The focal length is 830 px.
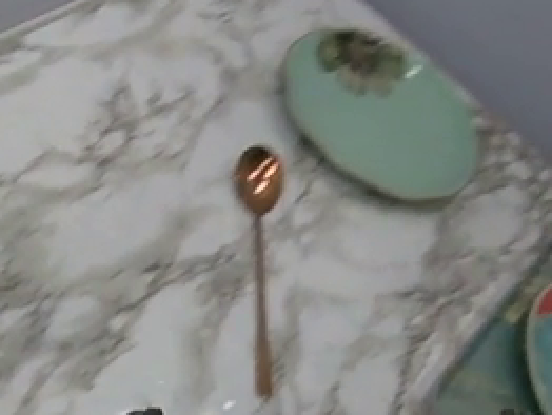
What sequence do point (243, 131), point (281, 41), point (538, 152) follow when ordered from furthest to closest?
point (538, 152) → point (281, 41) → point (243, 131)

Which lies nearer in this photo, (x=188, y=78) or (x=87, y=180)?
(x=87, y=180)

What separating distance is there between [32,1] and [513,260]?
1.478 feet

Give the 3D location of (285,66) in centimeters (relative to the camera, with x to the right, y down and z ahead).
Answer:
(1.0, -12.1, 74.7)

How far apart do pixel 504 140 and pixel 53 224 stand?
0.476 metres

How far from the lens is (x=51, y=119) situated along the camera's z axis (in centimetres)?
62.6

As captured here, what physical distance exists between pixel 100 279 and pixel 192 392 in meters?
0.098

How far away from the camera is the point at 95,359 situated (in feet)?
1.709

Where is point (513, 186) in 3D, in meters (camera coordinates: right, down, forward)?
(0.233, -0.021, 0.804)

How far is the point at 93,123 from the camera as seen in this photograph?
2.101 feet

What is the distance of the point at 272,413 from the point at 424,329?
6.36 inches

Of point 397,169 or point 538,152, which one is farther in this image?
point 538,152

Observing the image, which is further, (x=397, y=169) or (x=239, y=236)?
(x=397, y=169)

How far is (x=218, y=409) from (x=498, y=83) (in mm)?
528

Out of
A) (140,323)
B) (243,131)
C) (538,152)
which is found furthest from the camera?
(538,152)

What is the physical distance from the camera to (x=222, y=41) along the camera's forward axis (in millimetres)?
755

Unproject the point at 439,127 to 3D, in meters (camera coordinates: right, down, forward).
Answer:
(0.155, -0.075, 0.786)

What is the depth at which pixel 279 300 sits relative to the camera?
1.986 feet

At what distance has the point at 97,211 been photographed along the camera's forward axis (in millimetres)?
591

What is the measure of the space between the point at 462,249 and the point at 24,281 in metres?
0.370

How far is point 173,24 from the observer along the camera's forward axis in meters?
0.743

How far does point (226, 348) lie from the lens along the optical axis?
1.842 ft

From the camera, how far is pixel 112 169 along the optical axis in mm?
620
